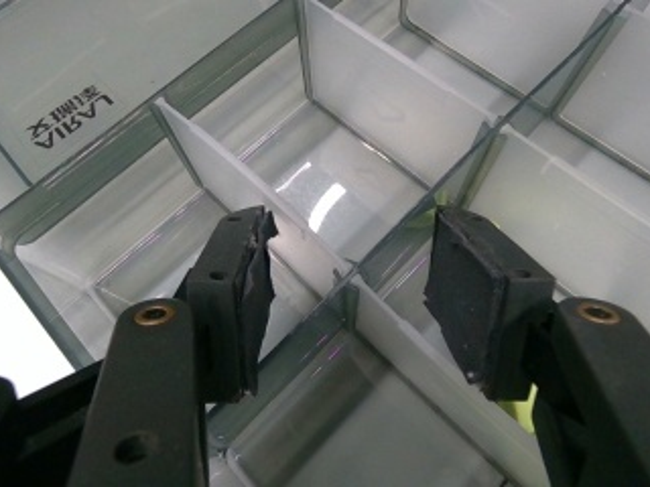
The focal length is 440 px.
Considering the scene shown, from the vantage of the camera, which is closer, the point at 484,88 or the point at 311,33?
the point at 311,33

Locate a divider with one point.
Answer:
(226,183)

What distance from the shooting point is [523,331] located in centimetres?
6.8

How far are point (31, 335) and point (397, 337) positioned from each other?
10.9 cm

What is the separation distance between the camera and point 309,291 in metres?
0.13

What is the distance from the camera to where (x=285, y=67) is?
0.16 metres

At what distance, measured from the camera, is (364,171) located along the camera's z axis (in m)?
0.14

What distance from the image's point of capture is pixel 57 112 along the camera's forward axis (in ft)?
0.53

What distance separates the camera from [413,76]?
0.11m

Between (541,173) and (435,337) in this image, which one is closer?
(541,173)

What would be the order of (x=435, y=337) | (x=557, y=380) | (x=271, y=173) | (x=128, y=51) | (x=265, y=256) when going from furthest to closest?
(x=128, y=51) → (x=271, y=173) → (x=435, y=337) → (x=265, y=256) → (x=557, y=380)

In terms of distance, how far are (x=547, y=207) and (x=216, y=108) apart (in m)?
0.11

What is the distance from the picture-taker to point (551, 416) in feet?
0.21

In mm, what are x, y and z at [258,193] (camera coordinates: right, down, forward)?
(-14, -10, 93)

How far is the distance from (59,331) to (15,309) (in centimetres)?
6.7

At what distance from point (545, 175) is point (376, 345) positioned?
0.06m

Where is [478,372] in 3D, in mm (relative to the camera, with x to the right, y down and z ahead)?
(26, 22, 75)

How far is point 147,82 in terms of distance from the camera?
0.539 ft
